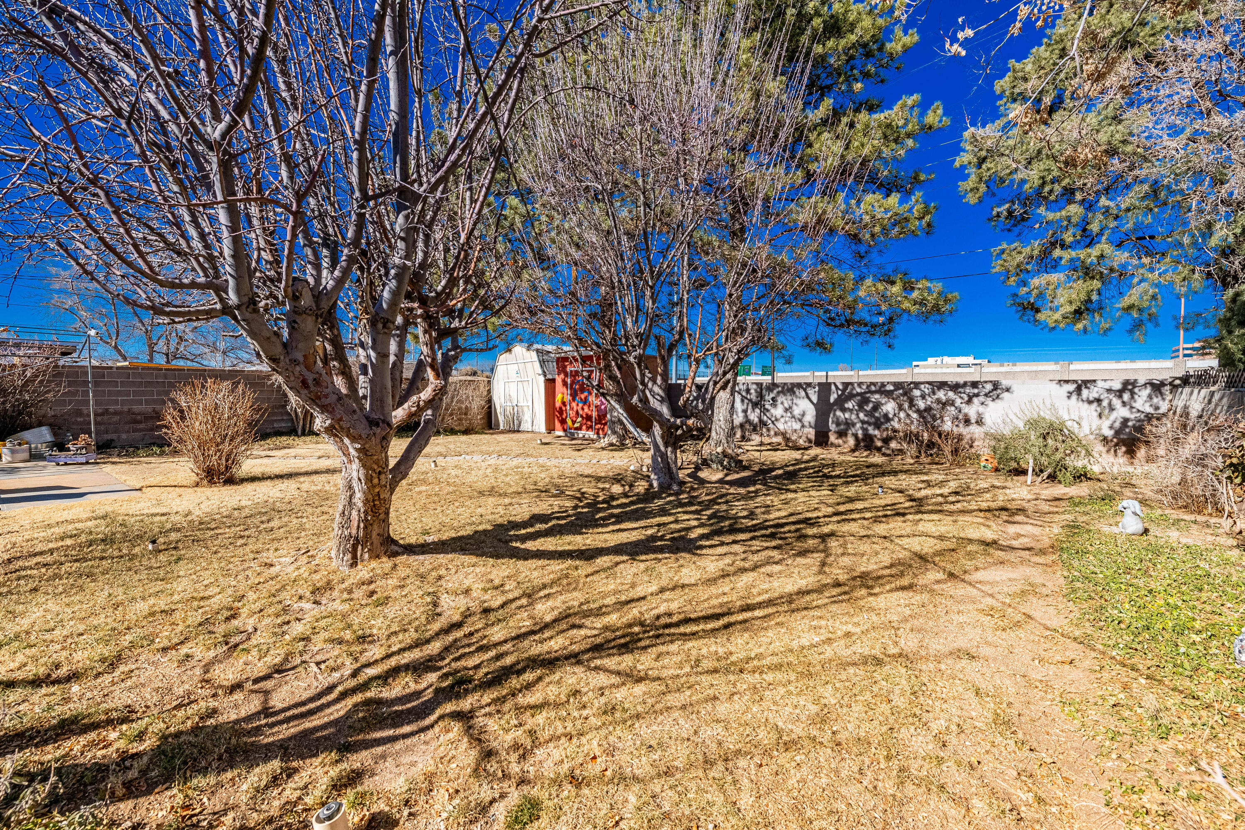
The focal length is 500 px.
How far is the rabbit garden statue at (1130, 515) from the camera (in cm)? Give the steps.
Endpoints: (1131, 499), (1131, 534)
Actual span ≈ 30.5 cm
Apparent span = 534 − 499 = 35 px
Depth = focal length × actual span ÷ apparent span = 500 × 30.5 ÷ 35 = 435.7 cm
